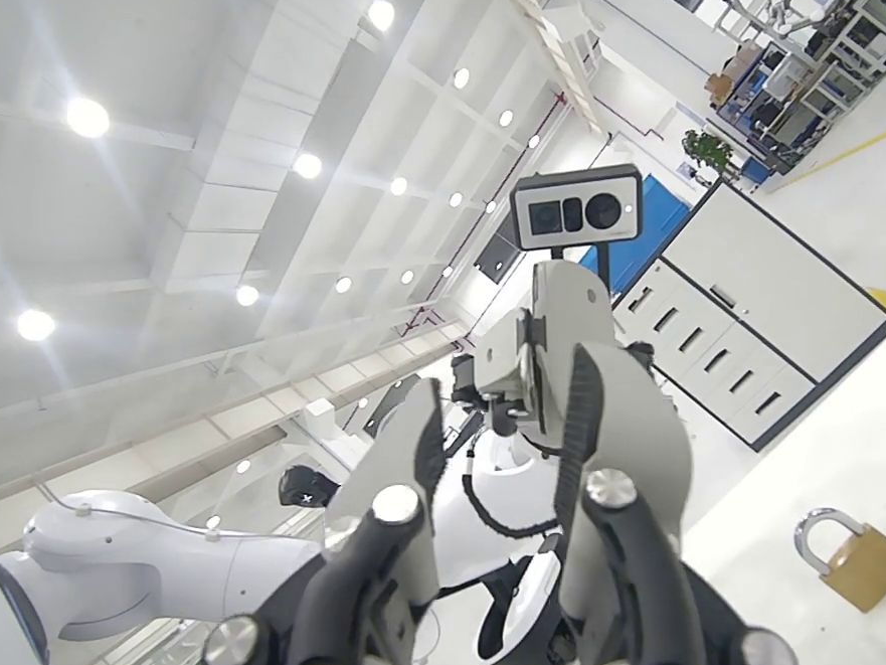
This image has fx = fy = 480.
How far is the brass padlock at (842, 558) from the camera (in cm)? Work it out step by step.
Real size ≈ 4.3 cm
Endpoints: (824, 582), (869, 524)
Apparent size = √((869 - 824)² + (582 - 524)²) = 73 px
Distance = focal length × real size / apparent size = 480 × 4.3 / 73 = 28.3 cm
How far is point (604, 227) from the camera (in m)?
0.243
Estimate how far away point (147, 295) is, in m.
3.787
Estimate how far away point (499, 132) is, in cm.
588.2
